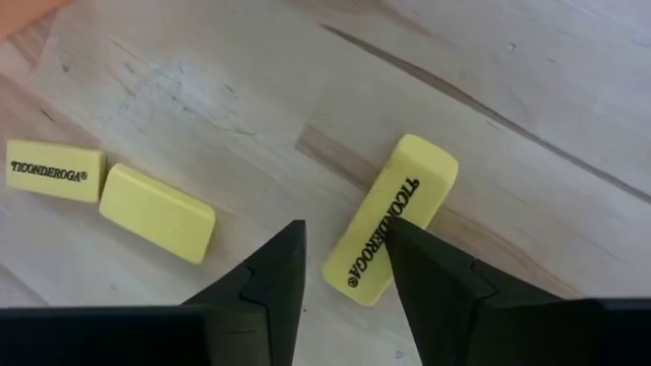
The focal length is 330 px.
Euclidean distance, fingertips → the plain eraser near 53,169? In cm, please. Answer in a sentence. The gap between the jaw tips and the plain eraser near 53,169 is about 13.3 centimeters.
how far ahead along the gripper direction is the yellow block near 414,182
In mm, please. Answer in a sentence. Moving straight along its axis, the tool tip reaches the level of the yellow block near 414,182 after 7 millimeters.
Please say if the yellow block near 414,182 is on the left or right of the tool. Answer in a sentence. The lateral correction needed for the yellow block near 414,182 is to the right.
